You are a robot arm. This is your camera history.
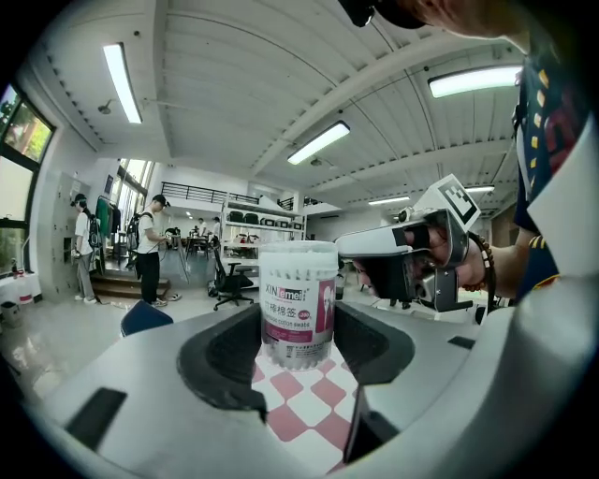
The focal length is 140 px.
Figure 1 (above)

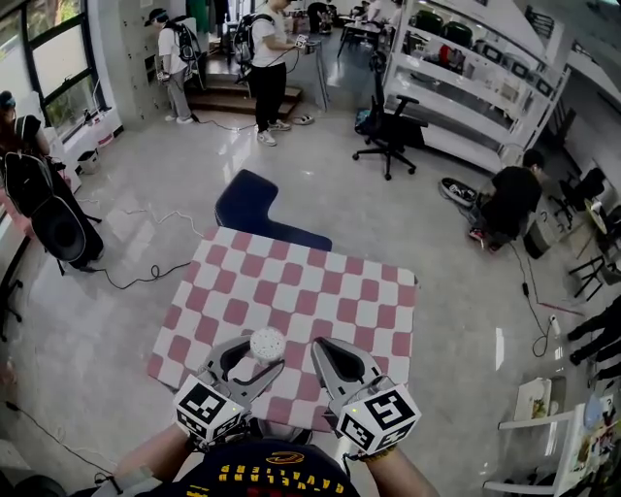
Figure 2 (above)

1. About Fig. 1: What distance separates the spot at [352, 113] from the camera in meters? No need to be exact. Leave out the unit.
1.5
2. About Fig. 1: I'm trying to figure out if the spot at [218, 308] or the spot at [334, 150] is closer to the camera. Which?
spot at [218, 308]
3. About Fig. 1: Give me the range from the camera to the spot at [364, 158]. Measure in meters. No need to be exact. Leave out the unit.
2.5
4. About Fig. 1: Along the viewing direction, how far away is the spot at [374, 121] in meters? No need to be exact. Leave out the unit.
1.5
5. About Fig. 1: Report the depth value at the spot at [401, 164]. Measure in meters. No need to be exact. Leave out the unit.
2.3
